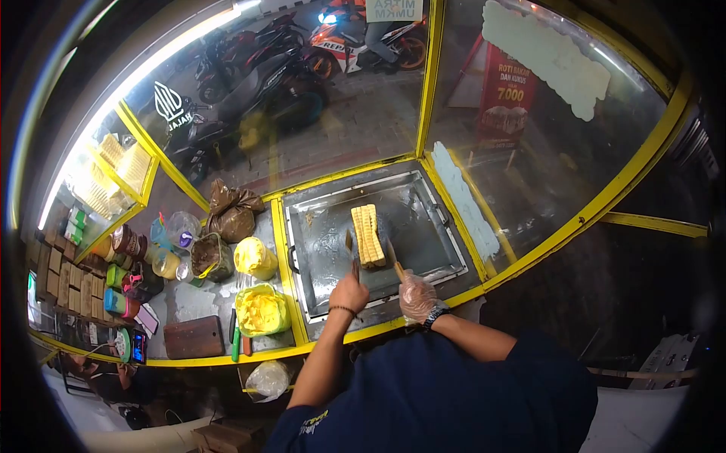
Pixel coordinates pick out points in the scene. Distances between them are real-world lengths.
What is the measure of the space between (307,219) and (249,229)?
0.720 ft

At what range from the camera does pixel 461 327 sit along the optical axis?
426 mm

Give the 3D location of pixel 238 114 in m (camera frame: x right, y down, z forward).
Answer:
(-1.074, -0.961, 1.510)

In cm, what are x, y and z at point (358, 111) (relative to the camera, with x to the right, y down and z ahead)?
(-12.9, -130.8, 228.8)

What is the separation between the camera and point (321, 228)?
30.96 inches

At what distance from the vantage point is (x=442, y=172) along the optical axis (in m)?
0.767

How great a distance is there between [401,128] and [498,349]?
2189 millimetres

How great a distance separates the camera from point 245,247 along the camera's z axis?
0.639 meters

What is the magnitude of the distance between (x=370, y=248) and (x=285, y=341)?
0.395m

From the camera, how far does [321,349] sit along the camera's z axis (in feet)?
1.346

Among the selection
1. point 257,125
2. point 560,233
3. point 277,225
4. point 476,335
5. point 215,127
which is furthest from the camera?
point 215,127

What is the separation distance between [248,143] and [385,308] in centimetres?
88.4

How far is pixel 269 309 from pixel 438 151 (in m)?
0.748

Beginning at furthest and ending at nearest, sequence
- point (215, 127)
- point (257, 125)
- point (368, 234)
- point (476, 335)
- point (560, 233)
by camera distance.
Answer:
point (215, 127)
point (257, 125)
point (368, 234)
point (476, 335)
point (560, 233)

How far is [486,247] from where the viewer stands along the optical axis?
62.3 centimetres

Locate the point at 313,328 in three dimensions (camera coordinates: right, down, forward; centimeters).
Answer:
(-16.9, 28.9, 63.8)

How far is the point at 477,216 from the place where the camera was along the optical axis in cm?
63.5

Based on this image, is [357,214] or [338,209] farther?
[338,209]

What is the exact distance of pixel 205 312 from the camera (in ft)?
2.153

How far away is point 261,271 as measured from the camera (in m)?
0.642

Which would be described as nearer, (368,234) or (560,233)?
(560,233)

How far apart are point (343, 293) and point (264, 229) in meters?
0.471

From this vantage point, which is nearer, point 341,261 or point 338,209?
point 341,261
